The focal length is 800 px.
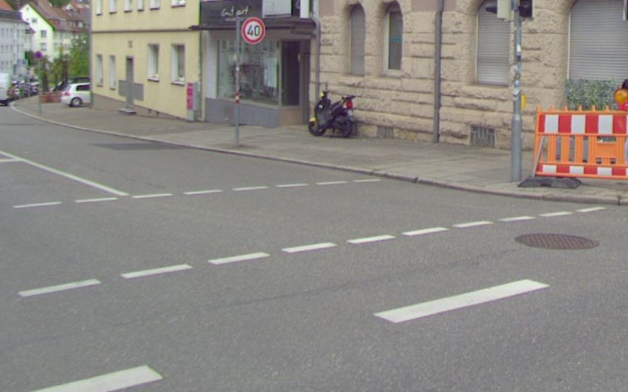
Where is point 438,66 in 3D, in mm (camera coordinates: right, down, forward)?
(2688, -2674, 17078)

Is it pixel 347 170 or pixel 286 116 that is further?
pixel 286 116

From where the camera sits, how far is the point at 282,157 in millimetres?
16295

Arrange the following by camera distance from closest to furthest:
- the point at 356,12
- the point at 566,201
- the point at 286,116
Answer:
the point at 566,201 < the point at 356,12 < the point at 286,116

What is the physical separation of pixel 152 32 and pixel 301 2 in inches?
571

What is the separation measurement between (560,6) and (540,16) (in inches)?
20.1

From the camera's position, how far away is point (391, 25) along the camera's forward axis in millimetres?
19172

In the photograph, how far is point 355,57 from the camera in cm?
2047

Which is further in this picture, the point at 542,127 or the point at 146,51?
the point at 146,51

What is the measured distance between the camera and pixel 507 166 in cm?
1309

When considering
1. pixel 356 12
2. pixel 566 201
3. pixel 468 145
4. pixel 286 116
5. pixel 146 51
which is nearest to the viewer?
pixel 566 201

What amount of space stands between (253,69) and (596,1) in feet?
47.3

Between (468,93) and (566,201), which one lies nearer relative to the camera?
(566,201)

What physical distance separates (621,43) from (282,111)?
12.2 meters

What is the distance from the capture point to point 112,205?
10061mm

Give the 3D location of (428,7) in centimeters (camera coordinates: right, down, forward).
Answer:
(253, -401, 1739)

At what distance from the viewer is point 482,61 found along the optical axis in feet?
53.9

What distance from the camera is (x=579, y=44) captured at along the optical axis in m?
14.1

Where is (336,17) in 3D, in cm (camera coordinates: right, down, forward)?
(56, -444, 2053)

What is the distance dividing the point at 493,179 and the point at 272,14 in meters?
13.5

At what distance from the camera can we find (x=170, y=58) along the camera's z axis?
106 ft

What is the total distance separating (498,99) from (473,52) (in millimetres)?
1311

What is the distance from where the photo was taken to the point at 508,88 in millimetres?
15403
